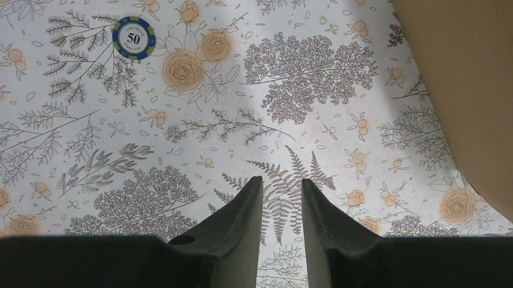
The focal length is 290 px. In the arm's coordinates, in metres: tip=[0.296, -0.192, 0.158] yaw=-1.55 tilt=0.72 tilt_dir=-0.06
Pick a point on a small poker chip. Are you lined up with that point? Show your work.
Small poker chip: pixel (133, 32)
Spot straight below the gripper: (275, 142)
Error right in the picture ≈ -0.134 m
Error up in the picture ≈ 0.107 m
Picture right, in the arm's axes = (cos(yaw), sin(yaw)) = (cos(-1.55), sin(-1.55)) = (0.021, -1.000)
Picture up, in the arm's axes = (-sin(yaw), cos(yaw)) = (1.000, 0.021)
Move = error right * picture right + error up * picture up = -0.134 * (0.021, -1.000) + 0.107 * (1.000, 0.021) = (0.104, 0.136) m
Target = tip + move = (0.296, -0.192) + (0.104, 0.136) = (0.400, -0.056) m
Distance to move = sqrt(0.104^2 + 0.136^2) = 0.171 m
Lined up (within 0.02 m)? 0.171 >= 0.02, so no
